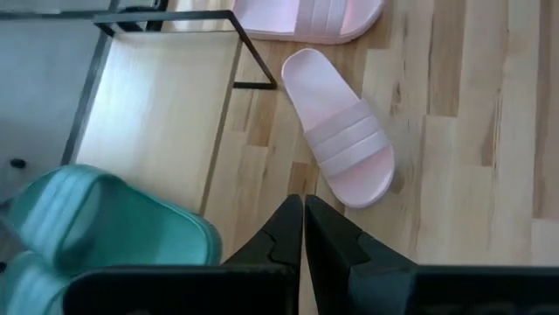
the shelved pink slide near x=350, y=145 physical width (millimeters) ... 91
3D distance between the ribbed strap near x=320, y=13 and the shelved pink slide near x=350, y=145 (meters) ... 0.21
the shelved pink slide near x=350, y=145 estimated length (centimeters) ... 25
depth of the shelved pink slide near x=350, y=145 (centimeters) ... 36
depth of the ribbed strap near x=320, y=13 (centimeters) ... 42
